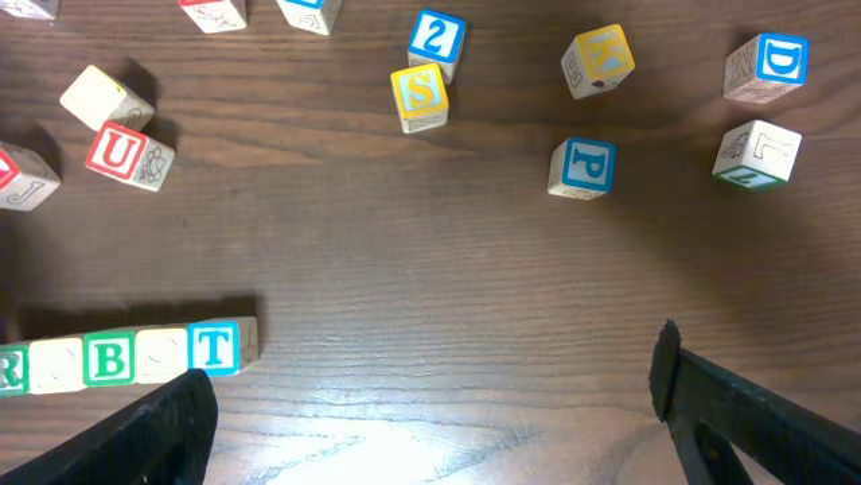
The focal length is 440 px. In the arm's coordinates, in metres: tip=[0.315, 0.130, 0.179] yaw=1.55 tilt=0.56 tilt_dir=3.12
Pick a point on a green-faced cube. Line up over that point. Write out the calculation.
Green-faced cube: pixel (760, 146)
Spot straight below the gripper: (427, 334)
Offset right in the image ~ 0.201 m
Offset up in the image ~ 0.113 m
Image right, in the arm's axes = (cos(yaw), sin(yaw)) = (cos(1.55), sin(1.55)) = (0.021, 1.000)
Image up, in the arm's axes = (-sin(yaw), cos(yaw)) = (-1.000, 0.021)
Move = offset right * image right + offset up * image up = 0.201 * (0.021, 1.000) + 0.113 * (-1.000, 0.021) = (-0.109, 0.203) m
New position = tip + move = (0.315, 0.130) + (-0.109, 0.203) = (0.206, 0.333) m
Length of the move = sqrt((-0.109)**2 + 0.203**2) = 0.230 m
Lined up before moving (within 0.02 m)? 0.230 >= 0.02, so no
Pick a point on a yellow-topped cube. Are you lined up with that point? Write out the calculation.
Yellow-topped cube: pixel (417, 81)
Spot straight below the gripper: (427, 334)
Offset right in the image ~ -0.006 m
Offset up in the image ~ 0.151 m
Image right, in the arm's axes = (cos(yaw), sin(yaw)) = (cos(1.55), sin(1.55)) = (0.021, 1.000)
Image up, in the arm's axes = (-sin(yaw), cos(yaw)) = (-1.000, 0.021)
Move = offset right * image right + offset up * image up = -0.006 * (0.021, 1.000) + 0.151 * (-1.000, 0.021) = (-0.151, -0.003) m
New position = tip + move = (0.315, 0.130) + (-0.151, -0.003) = (0.164, 0.127) m
Length of the move = sqrt((-0.151)**2 + (-0.003)**2) = 0.151 m
Lined up (within 0.02 m)? 0.151 >= 0.02, so no
